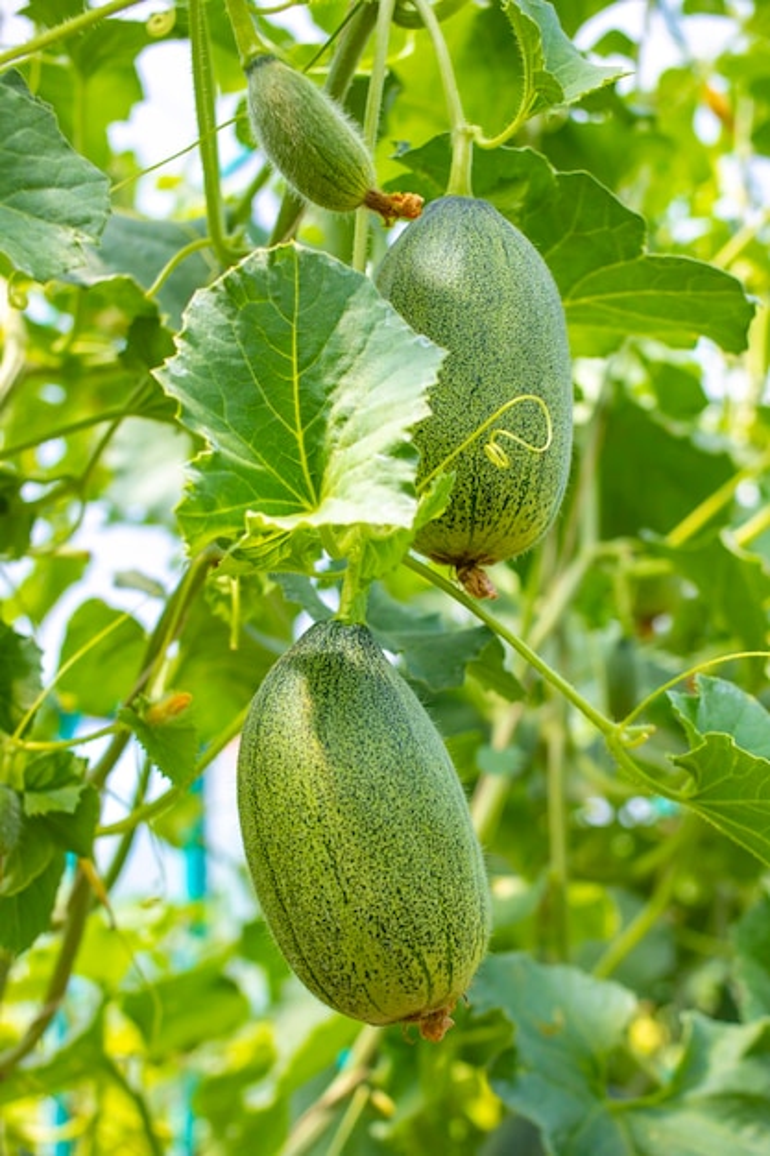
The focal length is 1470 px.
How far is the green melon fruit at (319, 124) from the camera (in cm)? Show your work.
Endpoints: (248, 65), (363, 206)
Physical size ≈ 9.6 cm
Size in the image = √((363 − 248)² + (206 − 65)²) = 182 px
Depth = focal length × physical size / size in the image = 1470 × 9.6 / 182 = 77.5 cm
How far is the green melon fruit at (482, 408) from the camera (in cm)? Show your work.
Endpoints: (434, 200), (489, 594)
Physical size ≈ 21.6 cm
Size in the image = √((489 − 434)² + (594 − 200)²) = 398 px
Depth = focal length × physical size / size in the image = 1470 × 21.6 / 398 = 79.8 cm
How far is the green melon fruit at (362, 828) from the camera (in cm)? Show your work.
Endpoints: (317, 622), (438, 1036)
Physical size ≈ 21.5 cm
Size in the image = √((438 − 317)² + (1036 − 622)²) = 431 px
Depth = focal length × physical size / size in the image = 1470 × 21.5 / 431 = 73.3 cm
